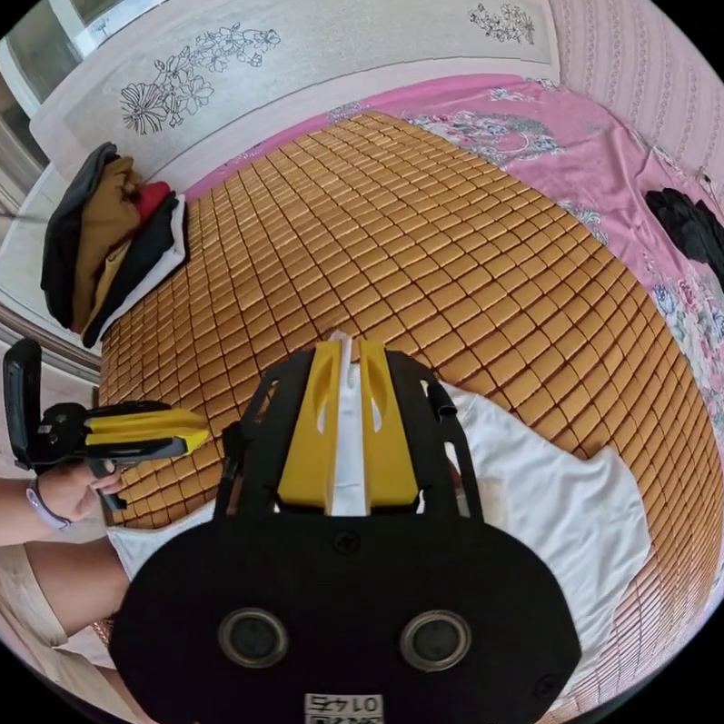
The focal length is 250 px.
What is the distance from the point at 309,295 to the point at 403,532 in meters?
0.302

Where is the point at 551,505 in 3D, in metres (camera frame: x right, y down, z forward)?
(0.182, 0.140, 0.184)

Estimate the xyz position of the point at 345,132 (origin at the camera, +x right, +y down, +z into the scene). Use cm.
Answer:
(-3.3, -57.7, 48.1)

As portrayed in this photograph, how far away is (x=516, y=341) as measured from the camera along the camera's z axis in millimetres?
246

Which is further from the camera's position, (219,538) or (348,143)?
(348,143)

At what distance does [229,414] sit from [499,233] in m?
0.423

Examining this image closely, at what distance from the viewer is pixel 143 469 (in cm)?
26.8

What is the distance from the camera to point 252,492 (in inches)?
2.31

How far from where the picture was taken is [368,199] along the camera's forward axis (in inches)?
14.32

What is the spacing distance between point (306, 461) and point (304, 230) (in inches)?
15.06

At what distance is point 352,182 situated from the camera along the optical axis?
38.9cm

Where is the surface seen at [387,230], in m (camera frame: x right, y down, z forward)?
(0.038, -0.185, 0.330)

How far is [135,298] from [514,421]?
0.653 metres

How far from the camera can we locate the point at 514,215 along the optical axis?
0.304m

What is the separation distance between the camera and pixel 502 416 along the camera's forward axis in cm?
21.5

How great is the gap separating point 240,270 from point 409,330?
0.928 ft

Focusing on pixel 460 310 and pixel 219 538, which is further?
pixel 460 310

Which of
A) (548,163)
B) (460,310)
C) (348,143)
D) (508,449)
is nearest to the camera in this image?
(508,449)

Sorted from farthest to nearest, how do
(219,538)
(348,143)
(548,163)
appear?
(348,143)
(548,163)
(219,538)

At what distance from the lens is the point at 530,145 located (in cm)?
37.2

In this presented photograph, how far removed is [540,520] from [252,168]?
84.6 cm

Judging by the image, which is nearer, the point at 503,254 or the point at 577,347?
the point at 577,347

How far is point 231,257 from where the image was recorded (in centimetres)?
37.9
